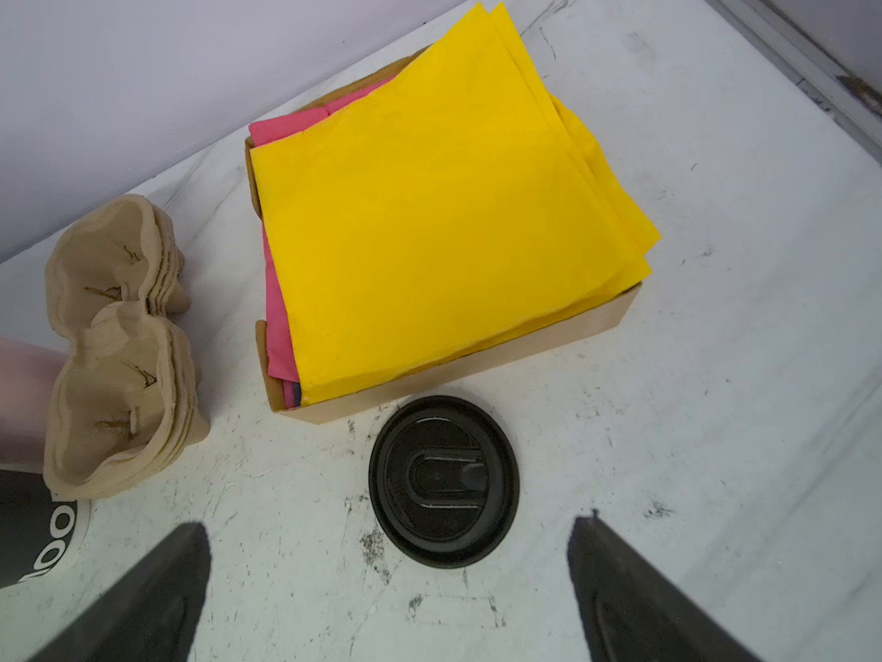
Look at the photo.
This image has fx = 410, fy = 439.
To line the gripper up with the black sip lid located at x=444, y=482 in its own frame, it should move 1.4 inches right and 3.9 inches down.
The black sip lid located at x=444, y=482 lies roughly 5.9 inches from the fingertips.
